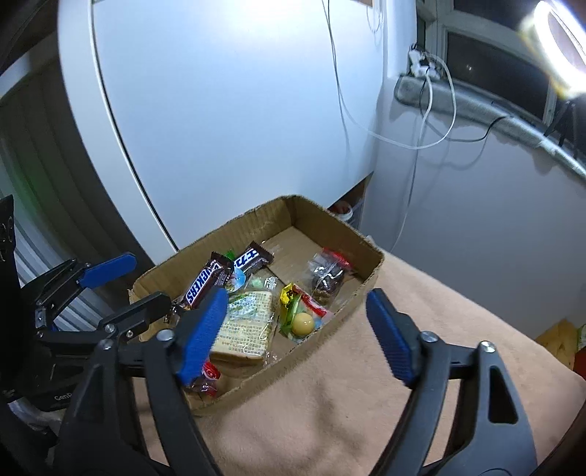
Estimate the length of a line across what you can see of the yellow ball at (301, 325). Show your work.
True size ≈ 2.5 cm
Edges: (290, 325), (314, 325)
Apparent size = 314 − 290 = 24 px
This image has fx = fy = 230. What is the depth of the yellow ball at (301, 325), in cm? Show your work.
Distance = focal length × true size / apparent size = 230 × 2.5 / 24 = 24.0 cm
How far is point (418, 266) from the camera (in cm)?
76.7
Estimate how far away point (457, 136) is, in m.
0.43
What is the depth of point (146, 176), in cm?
21.9
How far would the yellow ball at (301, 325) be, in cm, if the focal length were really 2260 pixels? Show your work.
Distance = focal length × true size / apparent size = 2260 × 2.5 / 24 = 235.4 cm
